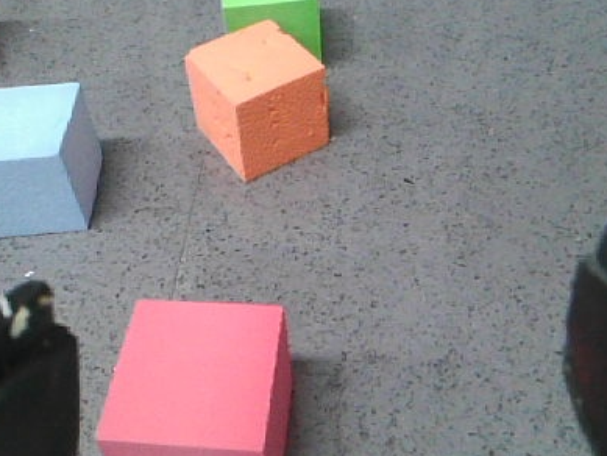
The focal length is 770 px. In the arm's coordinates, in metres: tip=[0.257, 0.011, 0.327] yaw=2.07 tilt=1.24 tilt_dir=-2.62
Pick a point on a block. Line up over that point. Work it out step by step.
Block: at (25, 158)
Spot straight below the gripper: below the picture
Error right in the picture ≈ -0.159 m
Error up in the picture ≈ 0.224 m
Picture right, in the arm's axes = (cos(yaw), sin(yaw)) = (cos(2.07), sin(2.07)) = (-0.479, 0.878)
Picture up, in the arm's axes = (-sin(yaw), cos(yaw)) = (-0.878, -0.479)
Move = error right × picture right + error up × picture up = -0.159 × (-0.479, 0.878) + 0.224 × (-0.878, -0.479) = (-0.121, -0.247) m
New position = tip + move = (0.257, 0.011) + (-0.121, -0.247) = (0.136, -0.236) m
Distance to move = √((-0.121)² + (-0.247)²) = 0.275 m
Lined up to begin with (within 0.02 m)? 0.275 ≥ 0.02, so no
